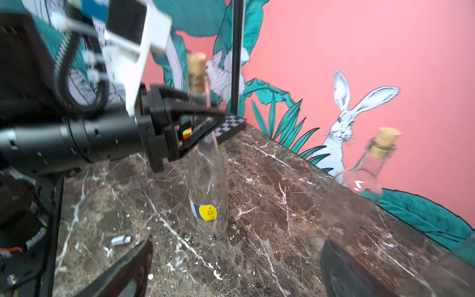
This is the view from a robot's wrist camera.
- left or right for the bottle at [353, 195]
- right
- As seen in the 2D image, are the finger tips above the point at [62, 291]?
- yes
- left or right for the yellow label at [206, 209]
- left
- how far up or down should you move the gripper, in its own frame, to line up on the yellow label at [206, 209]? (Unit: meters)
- 0.120m down
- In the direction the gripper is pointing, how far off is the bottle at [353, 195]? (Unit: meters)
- 0.133m
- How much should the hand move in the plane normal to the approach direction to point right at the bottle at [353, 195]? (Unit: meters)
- 0.174m right and 0.075m down
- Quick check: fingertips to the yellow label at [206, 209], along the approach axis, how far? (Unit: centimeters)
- 15.1cm
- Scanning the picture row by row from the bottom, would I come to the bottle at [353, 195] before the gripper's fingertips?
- no
